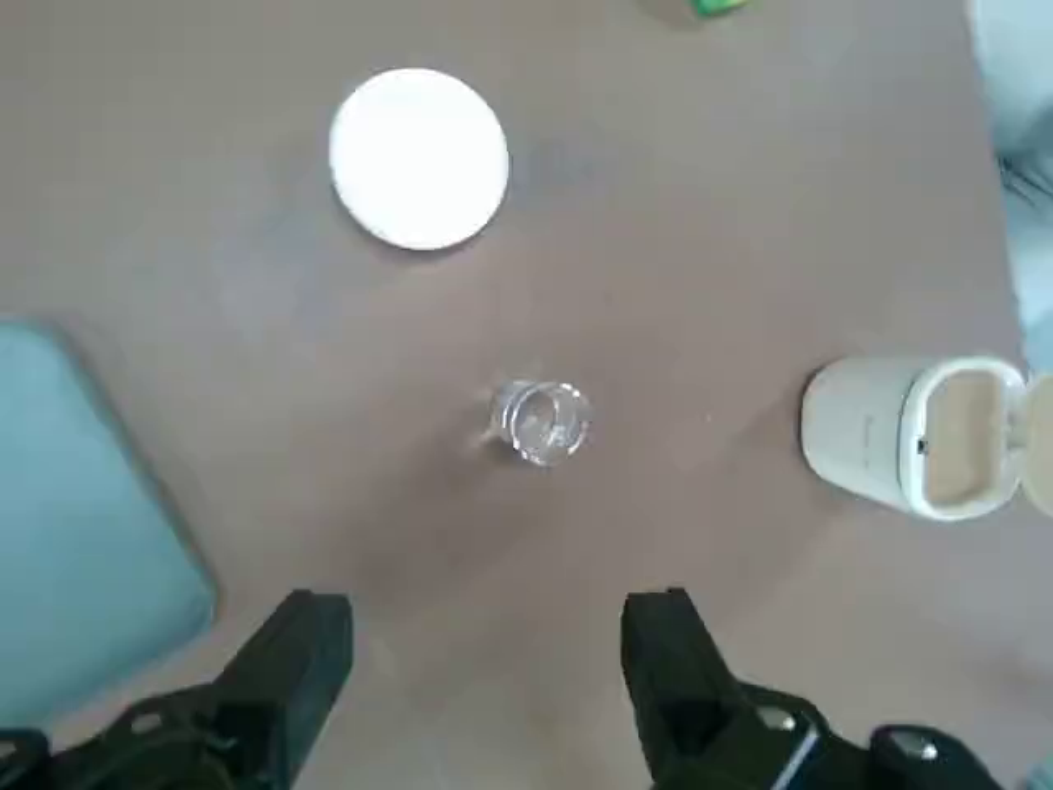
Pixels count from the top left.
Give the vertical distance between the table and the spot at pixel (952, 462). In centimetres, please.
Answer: 10.9
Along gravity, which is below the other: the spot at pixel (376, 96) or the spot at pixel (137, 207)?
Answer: spot at pixel (137, 207)
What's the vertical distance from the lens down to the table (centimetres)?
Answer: 49.4
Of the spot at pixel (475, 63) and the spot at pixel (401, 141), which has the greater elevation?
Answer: spot at pixel (401, 141)
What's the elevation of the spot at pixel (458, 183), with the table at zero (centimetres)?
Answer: 2.4
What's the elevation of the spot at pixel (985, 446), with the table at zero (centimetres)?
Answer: 11.8
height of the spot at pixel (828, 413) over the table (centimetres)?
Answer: 4.5
